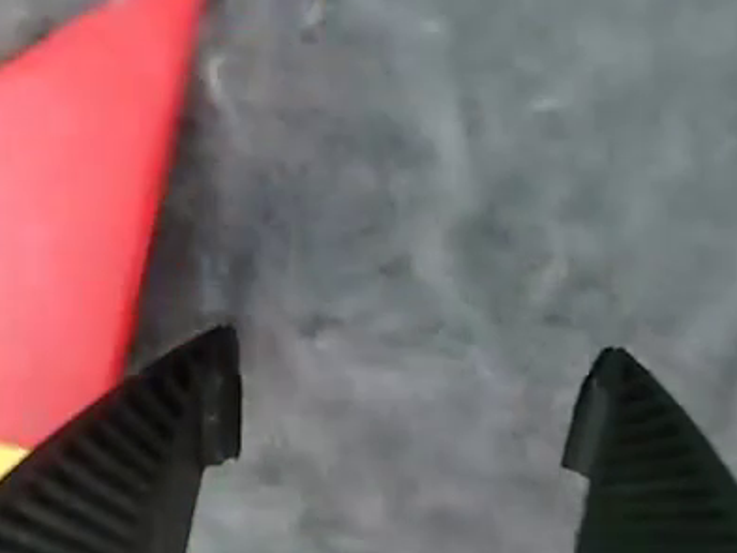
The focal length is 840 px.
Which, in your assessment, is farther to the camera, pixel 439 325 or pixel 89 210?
pixel 439 325

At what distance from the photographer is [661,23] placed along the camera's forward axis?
4.20 inches

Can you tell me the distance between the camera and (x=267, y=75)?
10.8 cm

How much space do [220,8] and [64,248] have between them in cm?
3.6

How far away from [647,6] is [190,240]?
67 mm

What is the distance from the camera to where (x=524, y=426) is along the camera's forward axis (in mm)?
134

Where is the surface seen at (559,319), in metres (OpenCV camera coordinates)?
(0.028, 0.006, 0.126)

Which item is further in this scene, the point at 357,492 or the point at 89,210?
the point at 357,492

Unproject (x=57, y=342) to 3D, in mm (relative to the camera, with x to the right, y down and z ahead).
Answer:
(-41, 9, 110)

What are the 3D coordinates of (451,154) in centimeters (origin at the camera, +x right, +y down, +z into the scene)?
(1.1, -1.6, 11.3)

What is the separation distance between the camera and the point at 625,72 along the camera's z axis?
0.109m

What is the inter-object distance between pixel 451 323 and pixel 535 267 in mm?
15

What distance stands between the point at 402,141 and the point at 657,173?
34 millimetres

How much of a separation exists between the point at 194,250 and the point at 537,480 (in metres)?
0.066

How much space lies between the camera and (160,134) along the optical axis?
3.97 inches

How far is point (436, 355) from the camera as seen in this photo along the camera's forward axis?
128 millimetres

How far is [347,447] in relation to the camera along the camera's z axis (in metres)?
0.135

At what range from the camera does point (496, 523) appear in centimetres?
14.3

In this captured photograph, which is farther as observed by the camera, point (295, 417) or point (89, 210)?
point (295, 417)

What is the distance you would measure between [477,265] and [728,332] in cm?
3.8

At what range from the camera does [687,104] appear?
0.112m
